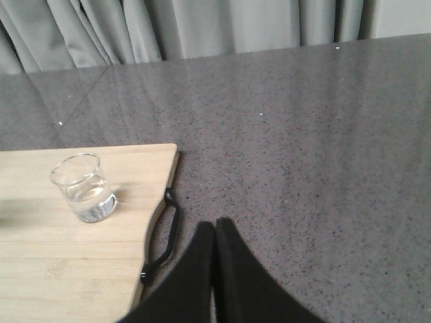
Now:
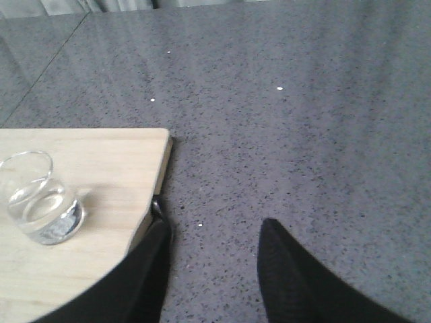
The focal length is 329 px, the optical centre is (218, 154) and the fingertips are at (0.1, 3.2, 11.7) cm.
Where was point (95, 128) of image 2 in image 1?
[121, 146]
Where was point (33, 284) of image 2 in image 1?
[82, 247]
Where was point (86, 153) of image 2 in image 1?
[115, 162]
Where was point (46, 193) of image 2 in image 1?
[90, 186]
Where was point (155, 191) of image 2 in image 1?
[168, 185]
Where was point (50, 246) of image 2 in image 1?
[92, 224]
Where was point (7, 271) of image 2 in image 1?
[61, 241]
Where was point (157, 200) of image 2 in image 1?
[169, 193]
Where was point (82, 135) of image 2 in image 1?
[111, 151]
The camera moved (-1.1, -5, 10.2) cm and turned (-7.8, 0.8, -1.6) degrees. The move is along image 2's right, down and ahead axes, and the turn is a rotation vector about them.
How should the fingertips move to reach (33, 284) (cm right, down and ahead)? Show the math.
Same point in image 1: (82, 247)
Lens distortion: small
Corrected for the turn = (82, 247) rotated by (7.8, -0.8, 1.6) degrees = (79, 197)
Disparity in y = 197 - 284 = -87 px
Pixels from centre = 197 - 154 = 43 px
Depth = (focal length · move down - pixels from centre · move ahead) / disparity = (329 · (-5) - 43 · 10.2) / (-87) = (-1645 - 438.6) / (-87) = -2083.6 / (-87) = 23.9 cm
Right of the camera ≈ -13.3 cm
Down from the camera ≈ 9.3 cm
Offset = (right, down, depth) - fingertips = (-13.3, 9.3, 23.9) - (0.1, 3.2, 11.7) = (-13.4, 6.1, 12.2) cm
Between the fingers? no
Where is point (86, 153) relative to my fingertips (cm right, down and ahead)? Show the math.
Same point in image 1: (115, 162)
Lens distortion: small
Corrected for the turn = (115, 162) rotated by (7.8, -0.8, 1.6) degrees = (110, 114)
Disparity in y = 114 - 153 = -39 px
Pixels from centre = 114 - 154 = -40 px
Depth = (focal length · move down - pixels from centre · move ahead) / disparity = (329 · (-5) - (-40) · 10.2) / (-39) = (-1645 - (-408)) / (-39) = -1237 / (-39) = 31.7 cm
Right of the camera = (x - centre x) · depth / focal length = (86 - 218) · 31.7 / 329 = -12.7 cm
Down from the camera = (y - centre y) · depth / focal length = (153 - 154) · 31.7 / 329 = -0.1 cm
Offset = (right, down, depth) - fingertips = (-12.7, -0.1, 31.7) - (0.1, 3.2, 11.7) = (-12.8, -3.3, 20.0) cm
Between the fingers? no
